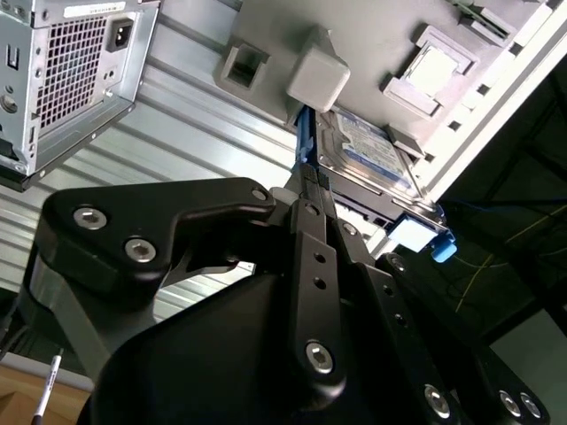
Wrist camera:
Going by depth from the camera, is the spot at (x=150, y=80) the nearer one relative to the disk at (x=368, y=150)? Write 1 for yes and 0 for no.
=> 0
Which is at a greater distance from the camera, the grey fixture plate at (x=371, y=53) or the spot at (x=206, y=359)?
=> the grey fixture plate at (x=371, y=53)
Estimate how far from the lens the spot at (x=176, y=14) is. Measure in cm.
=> approximately 30.9 centimeters
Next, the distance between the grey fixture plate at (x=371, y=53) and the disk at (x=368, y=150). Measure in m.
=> approximately 0.103 meters
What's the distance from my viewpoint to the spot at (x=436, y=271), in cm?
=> approximately 150.4 centimeters
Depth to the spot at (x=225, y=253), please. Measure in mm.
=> approximately 113 millimeters
